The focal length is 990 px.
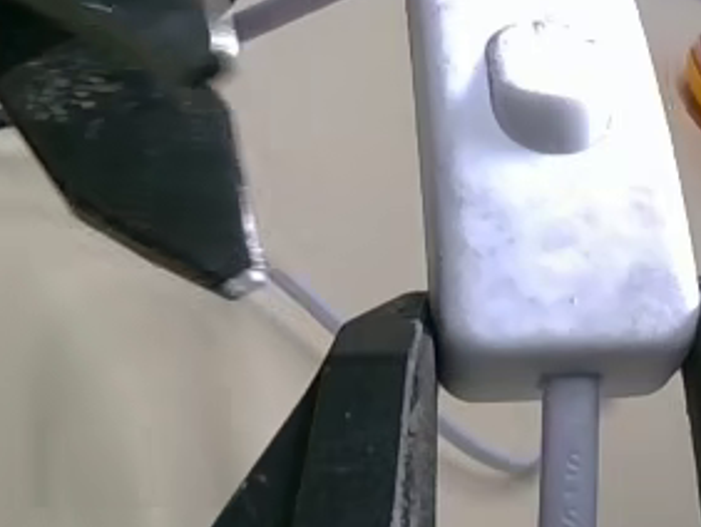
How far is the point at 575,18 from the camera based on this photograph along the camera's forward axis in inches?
4.20

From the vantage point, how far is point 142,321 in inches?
9.99

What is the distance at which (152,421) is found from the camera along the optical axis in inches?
9.23

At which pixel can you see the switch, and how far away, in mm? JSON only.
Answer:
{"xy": [545, 165], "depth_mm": 97}

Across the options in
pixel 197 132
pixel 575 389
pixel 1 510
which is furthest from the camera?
pixel 1 510

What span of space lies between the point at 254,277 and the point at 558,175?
59 millimetres

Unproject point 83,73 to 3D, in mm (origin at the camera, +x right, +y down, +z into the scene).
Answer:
(-40, -29, 151)

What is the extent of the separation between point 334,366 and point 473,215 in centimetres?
2.3

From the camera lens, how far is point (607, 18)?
0.352ft

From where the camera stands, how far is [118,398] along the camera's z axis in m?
0.234

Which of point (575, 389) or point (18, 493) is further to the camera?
point (18, 493)

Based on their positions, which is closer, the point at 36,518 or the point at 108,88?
the point at 108,88

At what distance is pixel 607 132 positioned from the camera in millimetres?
99

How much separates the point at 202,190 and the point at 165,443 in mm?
102

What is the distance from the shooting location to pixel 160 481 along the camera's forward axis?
225mm

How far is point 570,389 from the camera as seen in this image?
0.090 m

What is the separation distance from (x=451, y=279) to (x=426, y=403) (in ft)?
0.045

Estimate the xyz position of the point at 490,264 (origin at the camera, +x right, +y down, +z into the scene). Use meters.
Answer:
(0.013, 0.000, 0.092)
